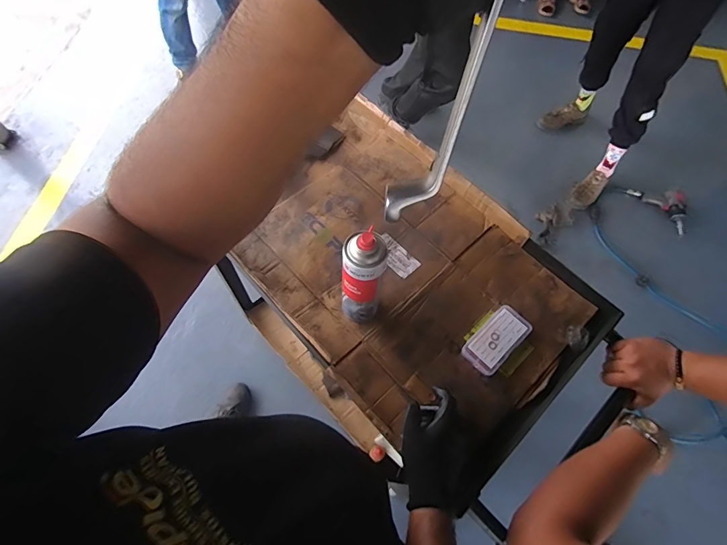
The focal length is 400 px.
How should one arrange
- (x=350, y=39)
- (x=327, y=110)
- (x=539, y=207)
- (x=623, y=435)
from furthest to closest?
1. (x=539, y=207)
2. (x=623, y=435)
3. (x=327, y=110)
4. (x=350, y=39)

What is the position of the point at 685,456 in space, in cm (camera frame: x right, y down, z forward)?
(111.8, 64.1, 139.2)

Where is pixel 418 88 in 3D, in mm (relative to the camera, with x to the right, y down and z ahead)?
(207, -699, 1517)

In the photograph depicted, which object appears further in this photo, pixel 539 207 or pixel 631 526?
pixel 539 207

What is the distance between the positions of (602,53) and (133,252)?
2107 millimetres

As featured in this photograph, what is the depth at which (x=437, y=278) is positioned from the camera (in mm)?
767

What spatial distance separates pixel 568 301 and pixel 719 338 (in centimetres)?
117.6

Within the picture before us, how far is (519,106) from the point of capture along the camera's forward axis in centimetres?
207.2

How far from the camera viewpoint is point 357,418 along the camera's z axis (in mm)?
1344

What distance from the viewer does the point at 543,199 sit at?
1813 mm

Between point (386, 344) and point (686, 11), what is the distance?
1696mm

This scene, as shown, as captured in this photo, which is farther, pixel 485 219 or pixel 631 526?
pixel 631 526

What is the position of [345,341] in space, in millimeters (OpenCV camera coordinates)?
(-31, 121, 701)

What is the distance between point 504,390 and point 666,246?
160.0cm

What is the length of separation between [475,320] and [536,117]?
68.63 inches

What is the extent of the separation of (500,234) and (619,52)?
155.0 cm

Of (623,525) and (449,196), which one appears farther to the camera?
(623,525)

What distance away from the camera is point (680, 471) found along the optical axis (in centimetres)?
137.7

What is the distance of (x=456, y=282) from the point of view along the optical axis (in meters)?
0.765

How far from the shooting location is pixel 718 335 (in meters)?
1.466

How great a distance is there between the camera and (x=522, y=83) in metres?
2.054

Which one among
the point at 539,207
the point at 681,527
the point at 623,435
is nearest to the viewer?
the point at 623,435

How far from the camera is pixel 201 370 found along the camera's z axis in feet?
4.852
